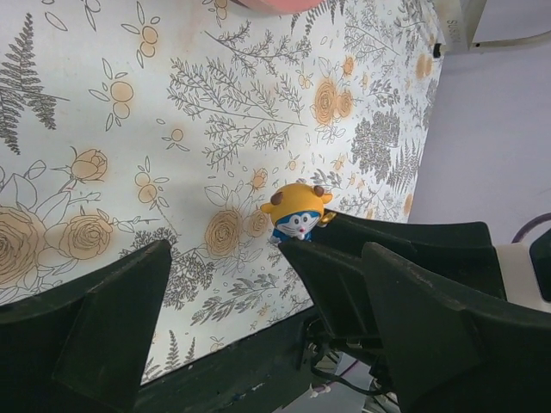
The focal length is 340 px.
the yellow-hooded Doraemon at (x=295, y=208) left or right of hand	right
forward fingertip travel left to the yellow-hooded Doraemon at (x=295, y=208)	1.2 inches
